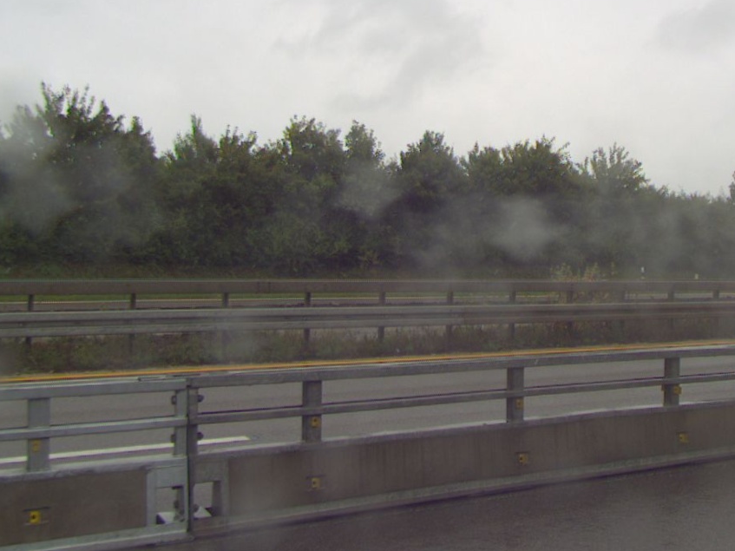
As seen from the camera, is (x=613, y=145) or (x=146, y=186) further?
(x=613, y=145)

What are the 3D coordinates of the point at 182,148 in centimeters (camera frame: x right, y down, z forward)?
(-826, -548, 3891)

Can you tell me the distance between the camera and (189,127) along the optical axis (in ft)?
130

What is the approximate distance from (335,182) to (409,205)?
13.9 ft

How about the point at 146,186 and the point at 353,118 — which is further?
the point at 353,118

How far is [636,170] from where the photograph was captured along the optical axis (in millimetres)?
50141

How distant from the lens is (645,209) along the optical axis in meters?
51.1

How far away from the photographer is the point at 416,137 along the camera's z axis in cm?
4481

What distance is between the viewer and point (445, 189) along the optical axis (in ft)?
144

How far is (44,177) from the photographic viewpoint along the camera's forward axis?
3539cm

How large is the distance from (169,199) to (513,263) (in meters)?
18.2

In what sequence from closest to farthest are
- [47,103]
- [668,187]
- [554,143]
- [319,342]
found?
1. [319,342]
2. [47,103]
3. [554,143]
4. [668,187]

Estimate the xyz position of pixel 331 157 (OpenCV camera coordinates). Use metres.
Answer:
(-1.75, -5.54, 41.84)

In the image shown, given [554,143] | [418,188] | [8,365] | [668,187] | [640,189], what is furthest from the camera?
[668,187]

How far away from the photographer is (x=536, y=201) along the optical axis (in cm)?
4805

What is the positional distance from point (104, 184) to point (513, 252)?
21.2 metres

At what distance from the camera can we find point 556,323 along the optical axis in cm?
1584

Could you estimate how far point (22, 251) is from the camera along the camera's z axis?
116 feet

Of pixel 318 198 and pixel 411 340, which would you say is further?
pixel 318 198

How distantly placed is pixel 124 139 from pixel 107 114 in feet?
6.42

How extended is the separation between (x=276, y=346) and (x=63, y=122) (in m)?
26.8

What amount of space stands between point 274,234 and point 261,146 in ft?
14.6

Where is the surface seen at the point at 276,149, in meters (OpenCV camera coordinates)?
(-4.38, -5.90, 41.79)
